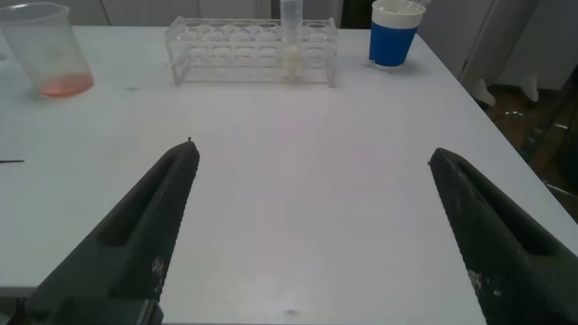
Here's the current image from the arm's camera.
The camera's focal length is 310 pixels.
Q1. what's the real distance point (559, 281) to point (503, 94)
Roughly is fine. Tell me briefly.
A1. Approximately 211 centimetres.

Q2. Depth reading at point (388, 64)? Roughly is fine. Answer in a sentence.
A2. It's about 49 centimetres away.

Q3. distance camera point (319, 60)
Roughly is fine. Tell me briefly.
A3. Close to 47 centimetres.

